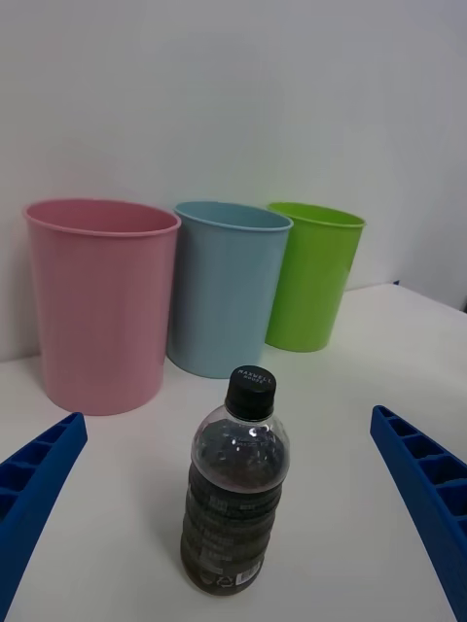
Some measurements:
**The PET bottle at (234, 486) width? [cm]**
6.6

